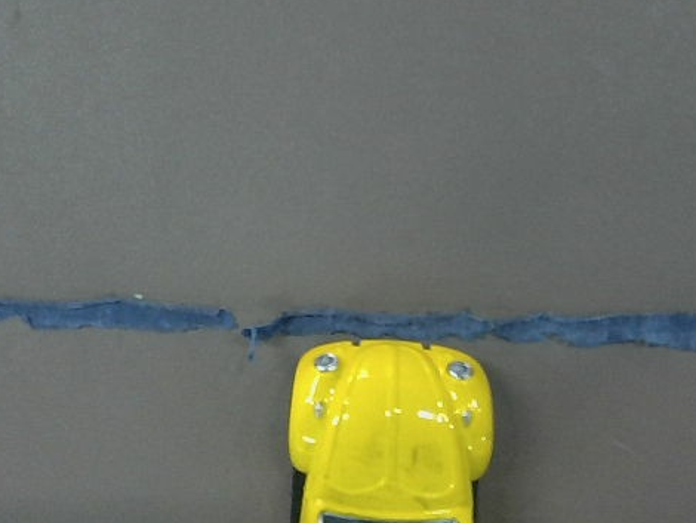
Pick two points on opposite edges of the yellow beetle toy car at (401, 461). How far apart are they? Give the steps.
Real span ≈ 4.4 cm
Edge pixels: (290, 461), (490, 461)
Span in pixels = 490 − 290 = 200 px
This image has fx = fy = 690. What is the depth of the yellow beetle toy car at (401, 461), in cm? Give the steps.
Depth = focal length × real span ÷ span in pixels = 690 × 4.4 ÷ 200 = 15.2 cm
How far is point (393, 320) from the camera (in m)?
0.180
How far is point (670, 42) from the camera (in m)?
0.179
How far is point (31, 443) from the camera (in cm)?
18.4
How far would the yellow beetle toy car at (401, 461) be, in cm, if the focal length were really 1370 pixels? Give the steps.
Depth = focal length × real span ÷ span in pixels = 1370 × 4.4 ÷ 200 = 30.1 cm
